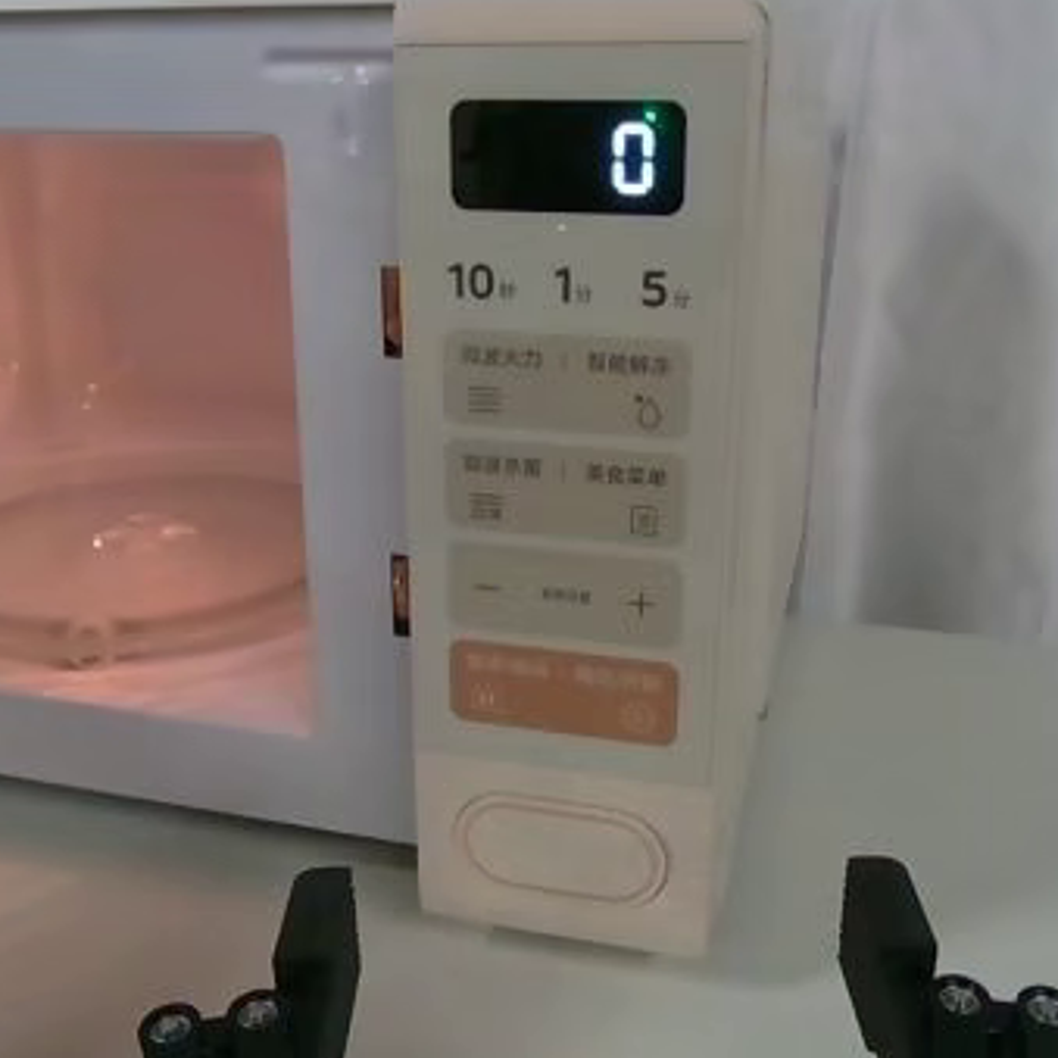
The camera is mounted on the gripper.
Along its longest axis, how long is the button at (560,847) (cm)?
5.6
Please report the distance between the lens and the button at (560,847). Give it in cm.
32.9
